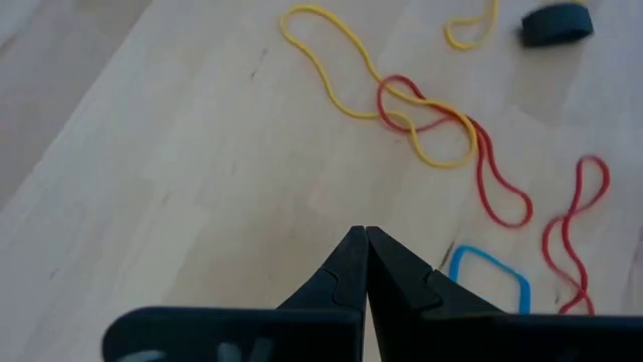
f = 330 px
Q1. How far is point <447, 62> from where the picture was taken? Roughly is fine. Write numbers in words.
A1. Twenty-three centimetres

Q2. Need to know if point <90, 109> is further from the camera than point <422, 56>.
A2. No

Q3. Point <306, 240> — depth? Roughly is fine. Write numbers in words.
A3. Nineteen centimetres

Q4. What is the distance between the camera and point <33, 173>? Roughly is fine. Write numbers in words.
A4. Seventeen centimetres

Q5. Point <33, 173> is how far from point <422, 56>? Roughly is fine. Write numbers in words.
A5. Twenty-four centimetres

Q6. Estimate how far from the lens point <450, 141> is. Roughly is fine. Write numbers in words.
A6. Twenty-two centimetres

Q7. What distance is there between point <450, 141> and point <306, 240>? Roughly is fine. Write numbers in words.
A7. Twelve centimetres

